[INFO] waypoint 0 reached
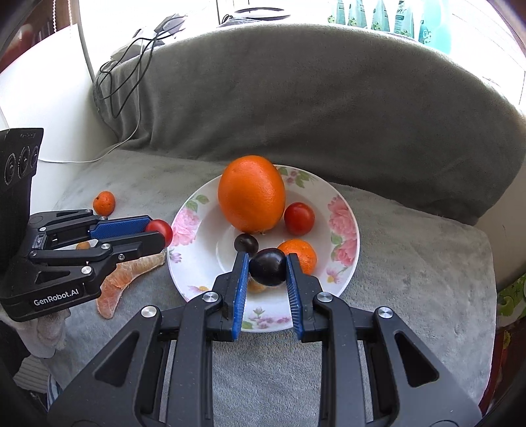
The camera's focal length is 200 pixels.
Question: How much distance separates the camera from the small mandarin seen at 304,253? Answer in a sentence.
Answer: The range from the camera to the small mandarin seen at 304,253 is 157 millimeters.

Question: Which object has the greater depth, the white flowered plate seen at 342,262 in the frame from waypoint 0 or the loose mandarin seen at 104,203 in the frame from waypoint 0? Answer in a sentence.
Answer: From the camera's viewpoint, the farther of the white flowered plate seen at 342,262 in the frame from waypoint 0 and the loose mandarin seen at 104,203 in the frame from waypoint 0 is the loose mandarin.

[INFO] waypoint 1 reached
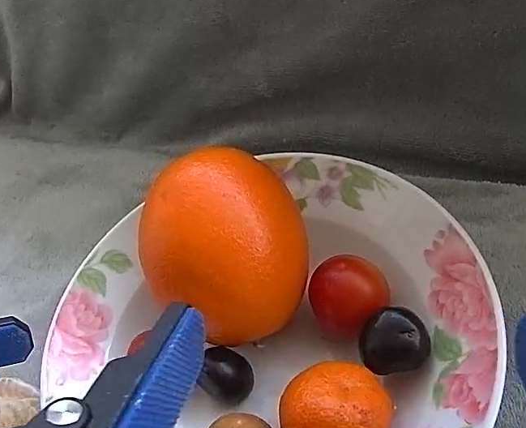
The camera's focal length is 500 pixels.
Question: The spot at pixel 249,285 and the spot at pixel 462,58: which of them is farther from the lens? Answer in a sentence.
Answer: From the camera's viewpoint, the farther of the spot at pixel 249,285 and the spot at pixel 462,58 is the spot at pixel 462,58.

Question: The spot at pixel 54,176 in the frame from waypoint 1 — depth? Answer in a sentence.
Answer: The spot at pixel 54,176 in the frame from waypoint 1 appears at a camera distance of 315 millimeters.

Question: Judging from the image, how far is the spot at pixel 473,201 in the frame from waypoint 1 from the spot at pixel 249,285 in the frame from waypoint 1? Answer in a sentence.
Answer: Taking depth into account, the spot at pixel 473,201 in the frame from waypoint 1 and the spot at pixel 249,285 in the frame from waypoint 1 are 117 millimeters apart.

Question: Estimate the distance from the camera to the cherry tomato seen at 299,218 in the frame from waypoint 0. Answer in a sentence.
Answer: The cherry tomato seen at 299,218 in the frame from waypoint 0 appears at a camera distance of 188 millimeters.

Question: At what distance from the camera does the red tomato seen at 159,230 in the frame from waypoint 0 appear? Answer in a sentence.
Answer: The red tomato seen at 159,230 in the frame from waypoint 0 has a depth from the camera of 147 millimeters.

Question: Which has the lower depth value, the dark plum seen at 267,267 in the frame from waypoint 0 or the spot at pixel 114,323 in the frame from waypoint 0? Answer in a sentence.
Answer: Between the dark plum seen at 267,267 in the frame from waypoint 0 and the spot at pixel 114,323 in the frame from waypoint 0, the lens is nearest to the dark plum seen at 267,267 in the frame from waypoint 0.

